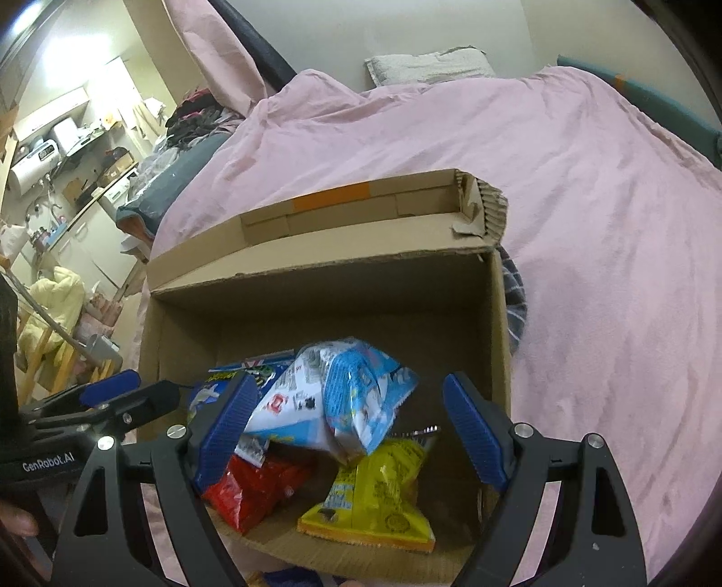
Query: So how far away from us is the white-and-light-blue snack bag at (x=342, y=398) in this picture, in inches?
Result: about 5.2 inches
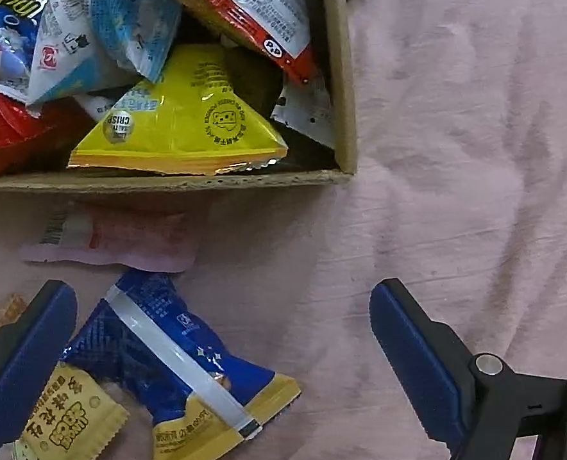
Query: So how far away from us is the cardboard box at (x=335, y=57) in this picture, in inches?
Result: about 4.5 inches
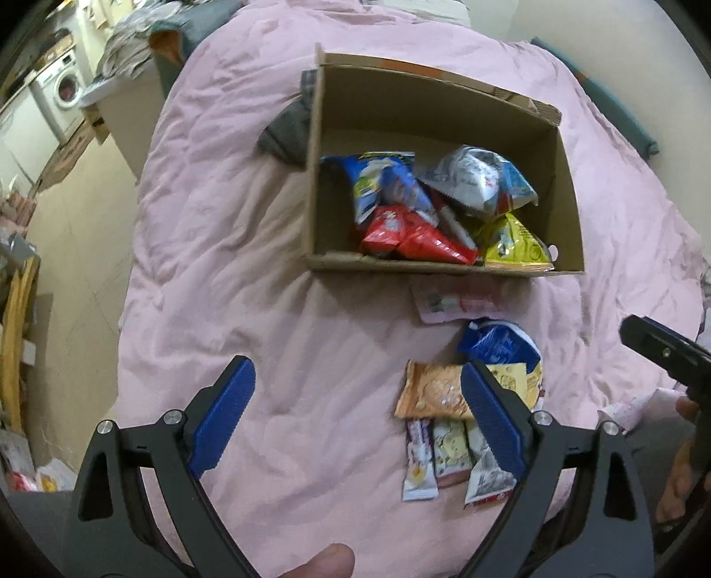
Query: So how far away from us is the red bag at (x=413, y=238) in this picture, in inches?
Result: about 8.0 inches
